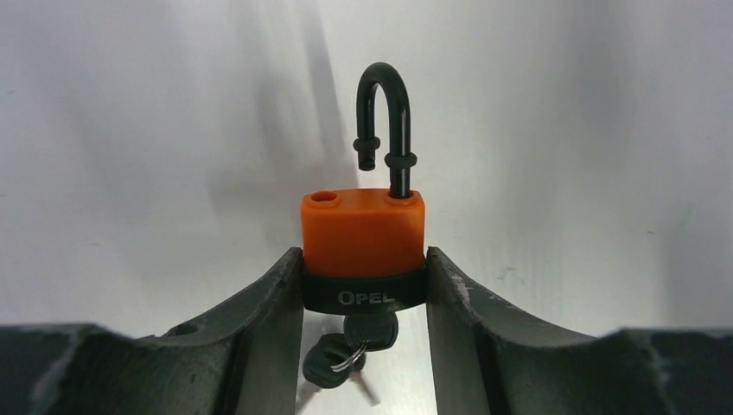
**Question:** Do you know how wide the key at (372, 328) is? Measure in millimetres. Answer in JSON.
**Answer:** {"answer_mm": 20}

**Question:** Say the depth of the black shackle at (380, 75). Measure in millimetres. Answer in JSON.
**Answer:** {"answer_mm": 115}

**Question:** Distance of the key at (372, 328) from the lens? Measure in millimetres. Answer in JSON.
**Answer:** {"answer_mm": 135}

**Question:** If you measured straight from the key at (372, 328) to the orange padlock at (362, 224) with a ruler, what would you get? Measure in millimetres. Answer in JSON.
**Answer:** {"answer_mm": 42}

